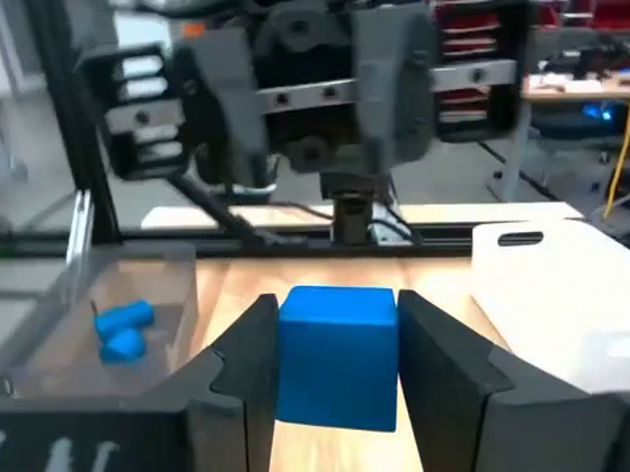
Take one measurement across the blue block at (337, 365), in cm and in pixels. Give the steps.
Physical span ≈ 3.6 cm
Edges: (336, 426), (339, 287)
Span in the image = √((339 − 336)² + (426 − 287)²) = 139 px
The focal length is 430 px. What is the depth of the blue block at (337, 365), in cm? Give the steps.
Depth = focal length × physical span ÷ span in the image = 430 × 3.6 ÷ 139 = 11.1 cm
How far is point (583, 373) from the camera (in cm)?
34.8
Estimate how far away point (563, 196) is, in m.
2.65
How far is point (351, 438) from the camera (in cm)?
34.4
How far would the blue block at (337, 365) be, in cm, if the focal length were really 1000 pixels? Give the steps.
Depth = focal length × physical span ÷ span in the image = 1000 × 3.6 ÷ 139 = 25.9 cm
